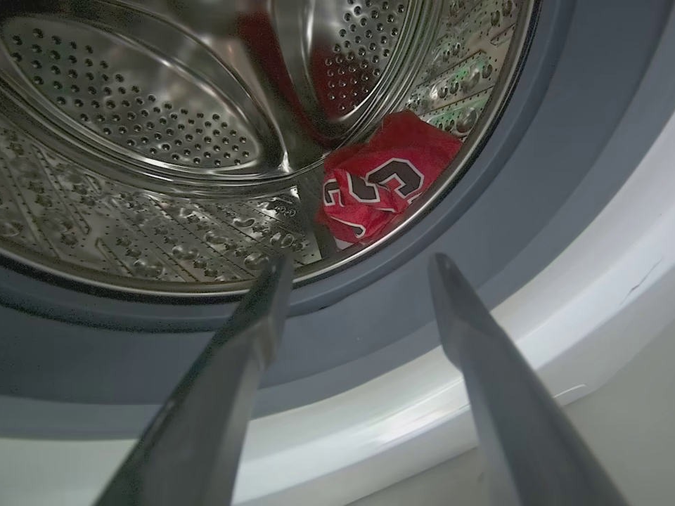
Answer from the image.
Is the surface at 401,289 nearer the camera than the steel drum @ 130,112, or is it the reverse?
the surface at 401,289
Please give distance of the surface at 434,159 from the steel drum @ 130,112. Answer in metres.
approximately 0.388 m
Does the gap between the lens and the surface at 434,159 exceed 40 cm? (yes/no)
no
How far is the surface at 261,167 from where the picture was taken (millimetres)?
approximately 528 mm
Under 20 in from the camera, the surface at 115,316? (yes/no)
yes
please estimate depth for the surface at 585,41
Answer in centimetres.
approximately 12.4 cm
